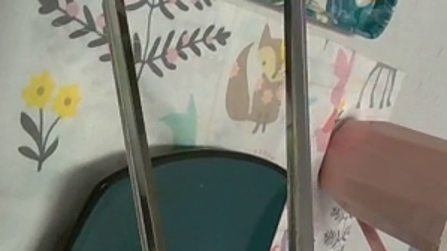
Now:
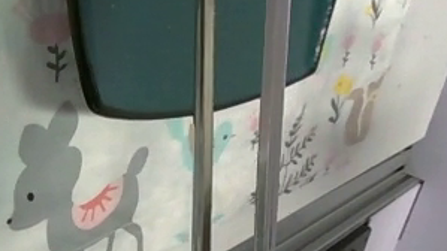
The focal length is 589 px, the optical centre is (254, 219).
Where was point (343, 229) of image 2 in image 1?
out of view
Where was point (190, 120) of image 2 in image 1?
out of view
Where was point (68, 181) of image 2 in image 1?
out of view
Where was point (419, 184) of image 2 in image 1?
out of view
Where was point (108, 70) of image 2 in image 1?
out of view
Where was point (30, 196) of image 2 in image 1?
out of view
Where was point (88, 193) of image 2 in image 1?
out of view
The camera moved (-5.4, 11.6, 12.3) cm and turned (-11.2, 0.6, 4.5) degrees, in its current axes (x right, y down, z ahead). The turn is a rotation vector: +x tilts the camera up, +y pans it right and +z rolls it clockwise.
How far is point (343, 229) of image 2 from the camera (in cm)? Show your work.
Match in image 1: out of view, so can't triangulate
Estimated depth ≈ 58.4 cm
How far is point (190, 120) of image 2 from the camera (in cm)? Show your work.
Match in image 1: out of view, so can't triangulate
Estimated depth ≈ 27.6 cm
